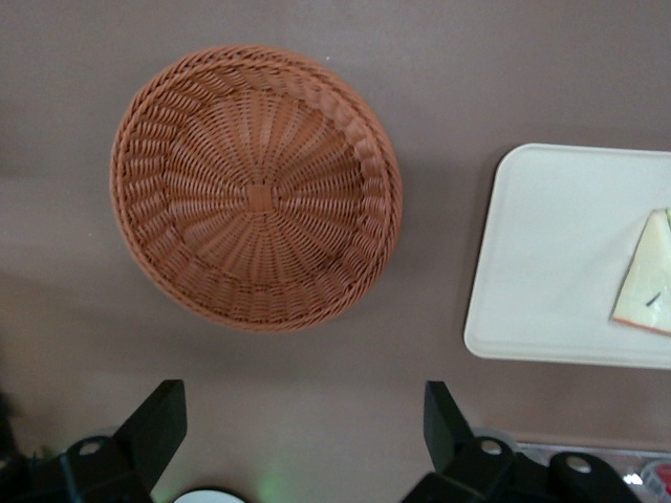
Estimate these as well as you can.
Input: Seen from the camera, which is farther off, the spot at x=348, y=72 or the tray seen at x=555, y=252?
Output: The tray seen at x=555, y=252
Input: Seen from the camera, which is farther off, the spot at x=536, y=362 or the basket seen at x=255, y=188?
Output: The spot at x=536, y=362
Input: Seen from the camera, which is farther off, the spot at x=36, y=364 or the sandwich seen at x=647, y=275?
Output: The spot at x=36, y=364
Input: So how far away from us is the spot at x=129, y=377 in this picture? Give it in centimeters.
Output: 57 centimeters
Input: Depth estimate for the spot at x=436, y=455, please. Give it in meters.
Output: 0.13 meters
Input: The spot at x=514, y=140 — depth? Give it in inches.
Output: 17 inches
